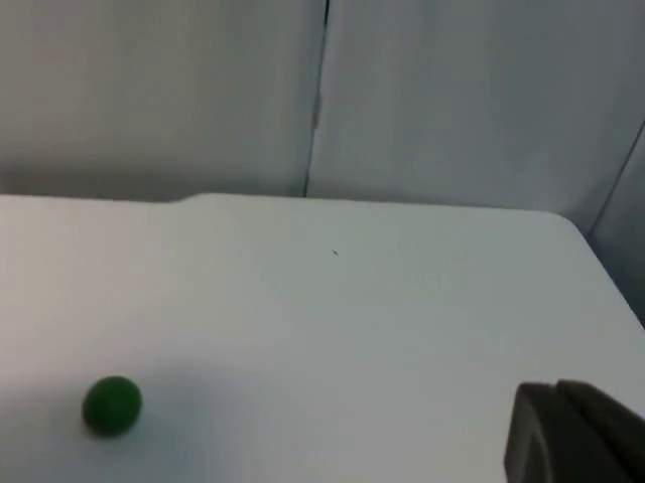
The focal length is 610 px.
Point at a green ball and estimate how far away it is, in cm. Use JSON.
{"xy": [113, 403], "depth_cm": 46.0}
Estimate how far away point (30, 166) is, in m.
0.78
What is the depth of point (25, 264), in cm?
62.7
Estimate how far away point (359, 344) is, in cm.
58.4
